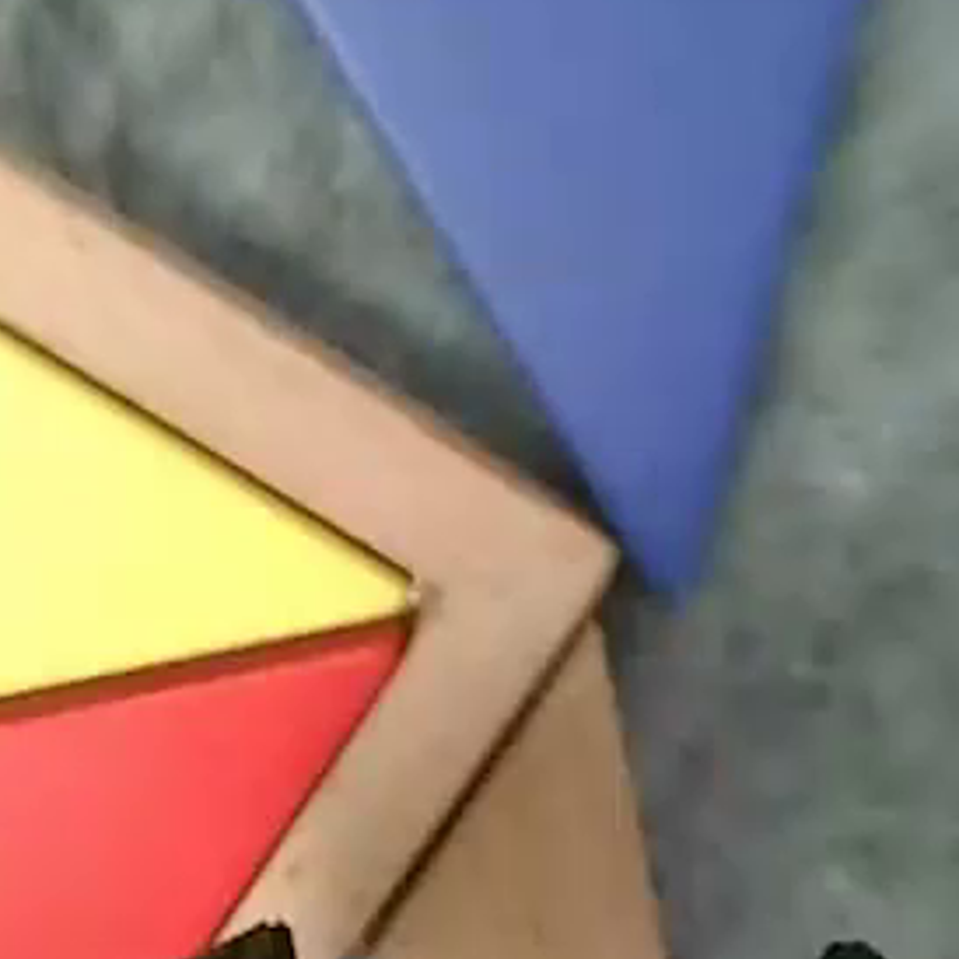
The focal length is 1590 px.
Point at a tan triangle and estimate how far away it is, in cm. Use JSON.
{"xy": [537, 887], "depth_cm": 13.5}
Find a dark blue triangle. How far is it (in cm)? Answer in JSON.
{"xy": [607, 155], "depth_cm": 11.1}
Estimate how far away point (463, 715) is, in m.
0.125
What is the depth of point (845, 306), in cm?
12.3
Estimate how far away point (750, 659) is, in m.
0.133
